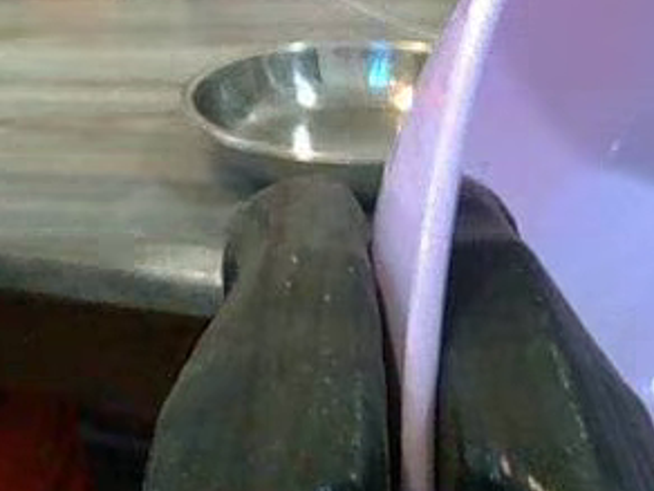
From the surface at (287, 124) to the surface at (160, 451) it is 37.0 centimetres.
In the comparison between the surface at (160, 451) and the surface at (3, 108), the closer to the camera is the surface at (160, 451).
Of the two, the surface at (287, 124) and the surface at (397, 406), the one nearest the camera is the surface at (397, 406).
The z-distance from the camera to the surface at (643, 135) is 13.2 centimetres.
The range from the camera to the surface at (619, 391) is 6.4 centimetres.
